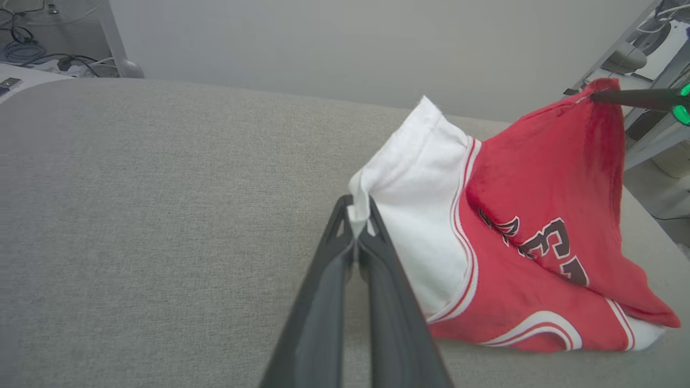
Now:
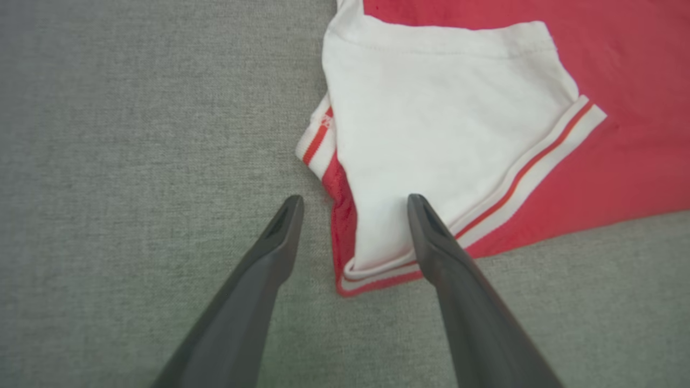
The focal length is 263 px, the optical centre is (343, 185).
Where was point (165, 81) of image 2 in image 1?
[218, 240]
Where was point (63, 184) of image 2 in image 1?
[161, 299]
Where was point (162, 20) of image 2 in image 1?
[216, 204]
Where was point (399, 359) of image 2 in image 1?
out of view
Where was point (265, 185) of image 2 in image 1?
[270, 297]
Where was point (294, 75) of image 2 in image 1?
[286, 235]
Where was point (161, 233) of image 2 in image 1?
[216, 325]
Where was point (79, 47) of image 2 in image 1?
[169, 219]
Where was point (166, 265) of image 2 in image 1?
[218, 344]
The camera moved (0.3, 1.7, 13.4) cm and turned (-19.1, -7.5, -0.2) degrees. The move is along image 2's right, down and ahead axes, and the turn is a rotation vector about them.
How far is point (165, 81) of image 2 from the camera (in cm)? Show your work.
Match in image 1: (218, 240)
Lens distortion: small
Corrected for the turn = (218, 240) rotated by (19.1, 7.5, 0.2) degrees = (259, 150)
Disparity in x = 259 - 165 = 94 px
Pixels from centre = 259 - 343 = -84 px
Depth = (focal length * move right - pixels from centre * move ahead) / disparity = (263 * 0.3 - (-84) * 13.4) / 94 = (78.9 - (-1125.6)) / 94 = 1204.5 / 94 = 12.8 cm
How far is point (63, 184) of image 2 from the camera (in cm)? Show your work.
Match in image 1: (161, 299)
Lens distortion: too large to triangulate
Depth ≈ 10.5 cm
